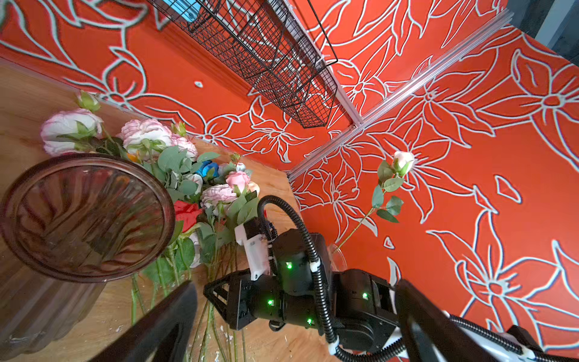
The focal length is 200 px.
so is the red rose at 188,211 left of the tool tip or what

yes

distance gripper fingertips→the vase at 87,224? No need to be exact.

19 cm

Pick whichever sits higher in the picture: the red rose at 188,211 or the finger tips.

the red rose at 188,211

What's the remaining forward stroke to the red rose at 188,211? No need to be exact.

23 cm

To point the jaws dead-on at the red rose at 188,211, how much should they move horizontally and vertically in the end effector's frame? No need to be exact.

18 cm left, 12 cm down

